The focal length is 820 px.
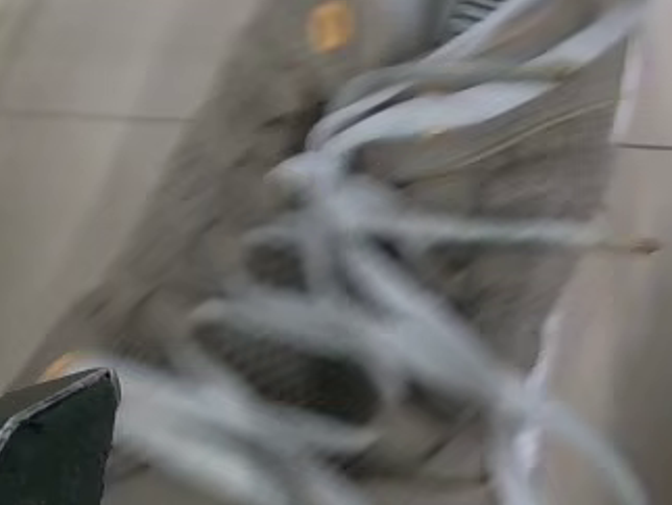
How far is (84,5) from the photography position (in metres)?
0.265

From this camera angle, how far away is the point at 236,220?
0.139m

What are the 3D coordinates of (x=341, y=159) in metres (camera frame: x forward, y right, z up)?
(0.130, 0.001, 0.015)

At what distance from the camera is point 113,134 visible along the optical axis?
0.791 feet

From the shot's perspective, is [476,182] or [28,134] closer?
[476,182]

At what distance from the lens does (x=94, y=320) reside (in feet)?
0.472

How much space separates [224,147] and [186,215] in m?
0.015

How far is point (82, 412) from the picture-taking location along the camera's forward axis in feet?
0.293

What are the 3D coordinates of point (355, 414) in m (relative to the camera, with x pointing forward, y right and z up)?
(0.121, 0.003, -0.024)

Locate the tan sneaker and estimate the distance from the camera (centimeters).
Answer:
(493, 155), 14.2 centimeters

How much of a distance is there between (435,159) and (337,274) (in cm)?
2.8

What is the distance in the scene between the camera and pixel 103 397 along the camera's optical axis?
0.315ft

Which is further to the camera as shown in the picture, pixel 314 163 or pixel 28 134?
pixel 28 134

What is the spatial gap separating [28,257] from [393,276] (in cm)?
13.6

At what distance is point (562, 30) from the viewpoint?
0.471ft

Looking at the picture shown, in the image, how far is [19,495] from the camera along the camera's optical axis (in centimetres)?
7.3

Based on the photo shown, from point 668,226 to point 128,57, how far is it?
0.165 m
